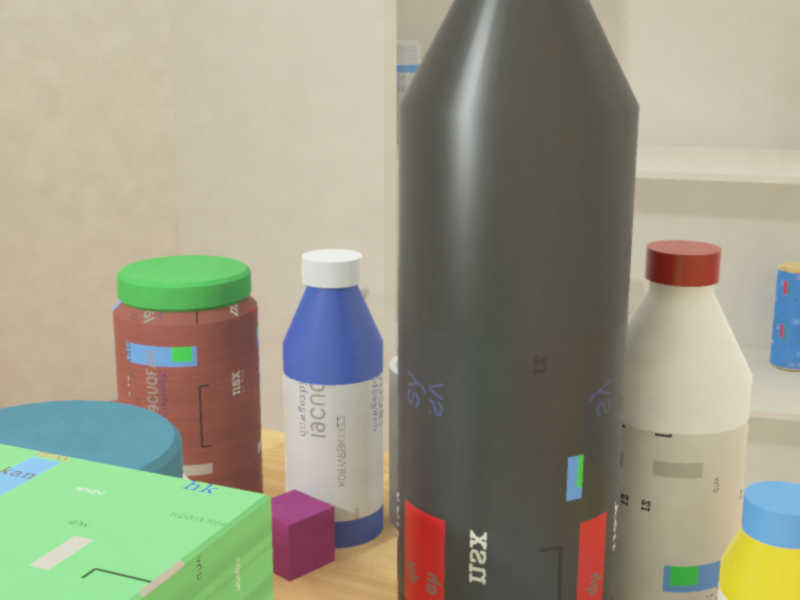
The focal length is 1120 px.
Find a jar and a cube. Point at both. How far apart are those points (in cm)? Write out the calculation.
Jar: pixel (195, 360), depth ≈ 55.6 cm
Cube: pixel (301, 534), depth ≈ 54.0 cm
Offset in the image plane ≈ 9.9 cm
Depth offset = 55.6 − 54.0 = 1.6 cm
Distance = √(offset in the image plane² + depth offset²) = √(9.9² + 1.6²) = 10.0 cm
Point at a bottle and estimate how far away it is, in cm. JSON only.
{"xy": [680, 431], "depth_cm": 44.7}
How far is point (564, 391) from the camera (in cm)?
39.9
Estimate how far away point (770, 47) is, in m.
1.43
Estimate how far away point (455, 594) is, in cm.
42.2
